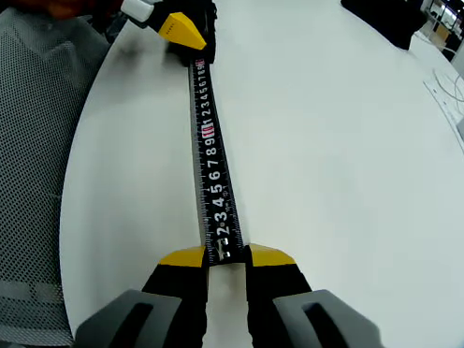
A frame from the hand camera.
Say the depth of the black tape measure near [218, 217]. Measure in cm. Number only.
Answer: 12.5
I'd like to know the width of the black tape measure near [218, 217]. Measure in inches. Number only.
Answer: 0.9
